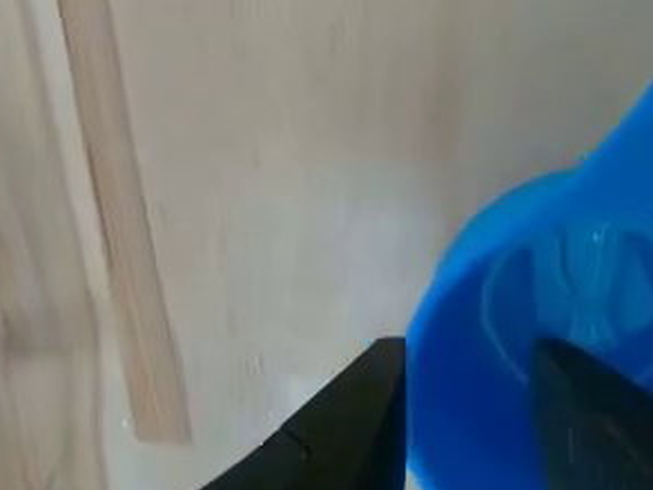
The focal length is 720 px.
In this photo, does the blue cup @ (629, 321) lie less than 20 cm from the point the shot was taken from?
yes
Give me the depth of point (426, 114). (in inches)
6.2 in
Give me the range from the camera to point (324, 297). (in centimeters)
17.8 cm
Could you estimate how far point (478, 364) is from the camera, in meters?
0.128 m
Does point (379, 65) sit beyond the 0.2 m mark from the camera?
no
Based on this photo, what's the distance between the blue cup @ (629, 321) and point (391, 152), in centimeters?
6.3 cm
